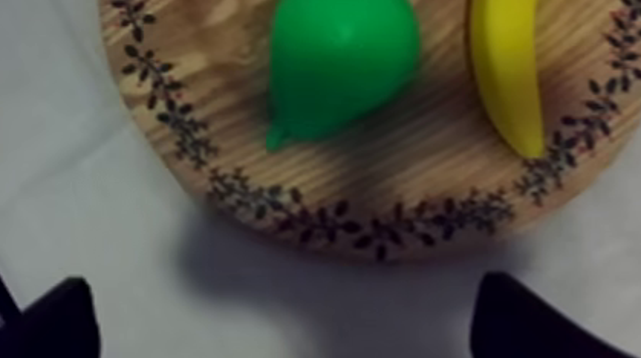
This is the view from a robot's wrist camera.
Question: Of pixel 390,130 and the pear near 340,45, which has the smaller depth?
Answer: That's the pear near 340,45.

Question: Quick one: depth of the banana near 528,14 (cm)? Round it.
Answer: About 24 cm.

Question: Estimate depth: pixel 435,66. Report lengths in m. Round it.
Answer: Pixel 435,66 sits about 0.28 m away.

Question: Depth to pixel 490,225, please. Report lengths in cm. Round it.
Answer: Roughly 27 cm from the viewpoint.

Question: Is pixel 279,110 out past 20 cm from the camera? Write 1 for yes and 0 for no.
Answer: 1

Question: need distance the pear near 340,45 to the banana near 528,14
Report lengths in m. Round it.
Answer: That's roughly 0.09 m.

